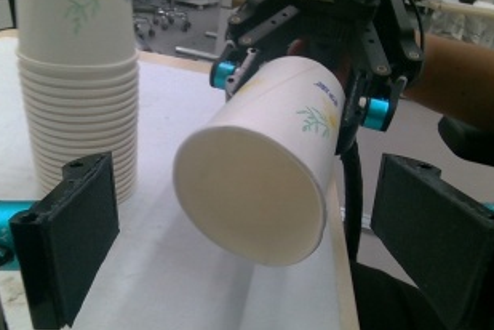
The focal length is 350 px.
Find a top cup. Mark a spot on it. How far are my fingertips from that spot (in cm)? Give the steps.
Where the fingertips would meet: at (243, 192), depth ≈ 11.4 cm
Top cup: at (74, 10), depth ≈ 17.7 cm
Forward = object depth − fingertip depth = 17.7 − 11.4 = 6.3 cm
Right of the fingertips ≈ -8.1 cm
Down from the fingertips ≈ -8.9 cm
Total distance = √(forward² + right² + down²) = √(6.3² + (-8.1)² + (-8.9)²) = 13.6 cm
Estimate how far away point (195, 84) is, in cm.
48.8
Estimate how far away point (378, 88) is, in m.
0.18
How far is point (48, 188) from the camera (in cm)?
23.7
